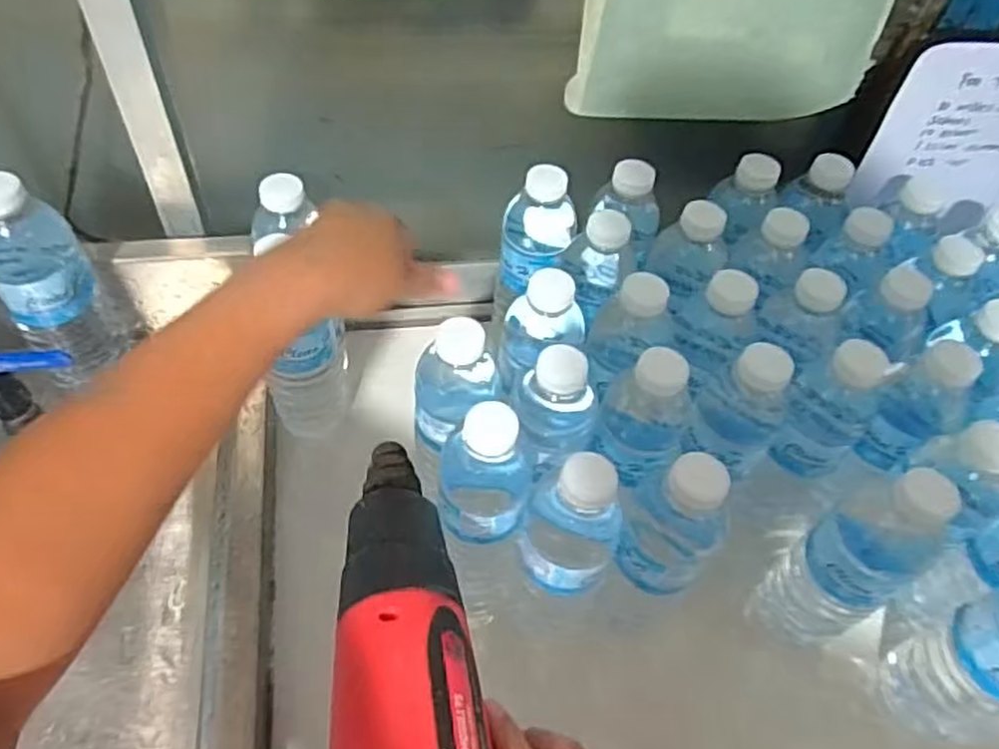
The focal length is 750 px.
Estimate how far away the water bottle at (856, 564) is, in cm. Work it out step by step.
Opposite edges: (775, 631), (944, 475)
True size ≈ 15.1 cm
Size in pixels = √((944 - 775)² + (631 - 475)²) = 230 px
Distance from the camera = focal length · true size / size in pixels = 750 · 15.1 / 230 = 49.2 cm
